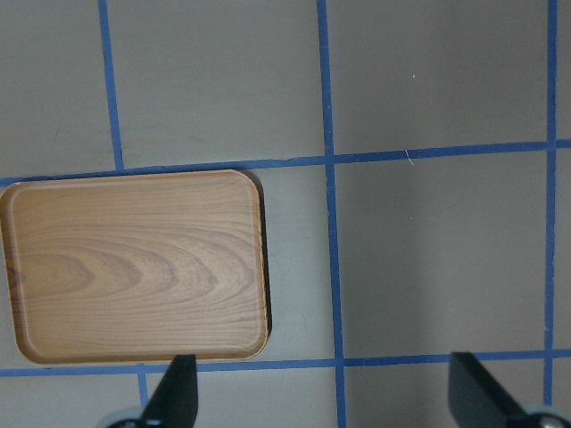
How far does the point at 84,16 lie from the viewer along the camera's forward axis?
0.47m

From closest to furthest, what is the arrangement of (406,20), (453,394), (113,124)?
1. (453,394)
2. (406,20)
3. (113,124)

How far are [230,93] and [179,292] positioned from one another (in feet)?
0.79

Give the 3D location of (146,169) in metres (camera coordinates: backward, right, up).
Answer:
(-0.483, -0.165, 0.053)

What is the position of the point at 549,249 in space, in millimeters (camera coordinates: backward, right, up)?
(-468, 296, -38)

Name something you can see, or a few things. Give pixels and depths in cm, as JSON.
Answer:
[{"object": "tray", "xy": [134, 263], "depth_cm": 49.5}]

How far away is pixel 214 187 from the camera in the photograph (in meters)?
0.48

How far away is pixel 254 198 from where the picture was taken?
47.7 centimetres

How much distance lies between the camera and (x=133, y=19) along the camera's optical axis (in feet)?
1.52

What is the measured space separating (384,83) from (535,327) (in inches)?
13.06

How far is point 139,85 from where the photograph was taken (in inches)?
18.57

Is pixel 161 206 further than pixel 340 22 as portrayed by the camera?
Yes

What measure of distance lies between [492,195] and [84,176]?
18.51 inches

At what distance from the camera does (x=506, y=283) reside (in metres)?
0.47

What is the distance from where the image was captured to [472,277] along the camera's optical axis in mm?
477

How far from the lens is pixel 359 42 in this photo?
0.45 meters

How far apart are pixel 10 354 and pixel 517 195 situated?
639 mm

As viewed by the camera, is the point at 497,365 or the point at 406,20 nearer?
the point at 406,20
